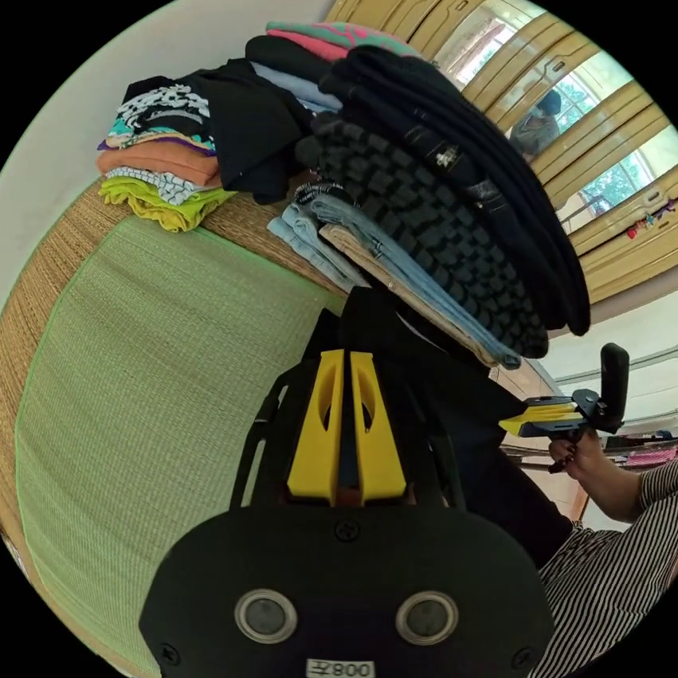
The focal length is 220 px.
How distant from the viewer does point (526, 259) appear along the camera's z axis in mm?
187

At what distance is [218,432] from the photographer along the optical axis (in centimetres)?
26.6

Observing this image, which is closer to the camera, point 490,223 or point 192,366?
point 490,223

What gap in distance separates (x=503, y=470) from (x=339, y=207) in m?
0.50

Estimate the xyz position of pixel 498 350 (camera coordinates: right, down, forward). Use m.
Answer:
(0.268, 0.013, 0.321)

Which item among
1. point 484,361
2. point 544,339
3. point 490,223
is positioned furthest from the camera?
point 484,361

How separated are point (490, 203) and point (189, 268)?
1.387 ft

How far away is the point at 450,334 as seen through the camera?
348mm

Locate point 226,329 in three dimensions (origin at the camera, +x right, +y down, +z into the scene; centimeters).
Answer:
(-16.8, -1.7, 31.4)

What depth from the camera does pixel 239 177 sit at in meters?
0.25

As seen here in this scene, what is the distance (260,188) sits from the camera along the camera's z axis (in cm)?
27.7

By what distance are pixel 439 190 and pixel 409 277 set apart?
0.14 meters

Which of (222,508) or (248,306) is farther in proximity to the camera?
(248,306)

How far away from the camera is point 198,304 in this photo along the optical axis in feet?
1.02

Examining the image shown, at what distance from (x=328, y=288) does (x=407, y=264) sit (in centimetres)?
14.7

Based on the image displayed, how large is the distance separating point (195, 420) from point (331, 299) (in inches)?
11.08

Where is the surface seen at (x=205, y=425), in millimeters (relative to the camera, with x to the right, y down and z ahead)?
(-186, 114, 262)

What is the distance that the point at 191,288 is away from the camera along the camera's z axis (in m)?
0.32

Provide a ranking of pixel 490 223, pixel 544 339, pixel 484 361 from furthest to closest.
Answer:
pixel 484 361, pixel 544 339, pixel 490 223

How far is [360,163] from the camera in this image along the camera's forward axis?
20.7 cm

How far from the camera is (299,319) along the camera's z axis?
1.160 feet

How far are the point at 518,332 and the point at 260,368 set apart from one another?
0.39m
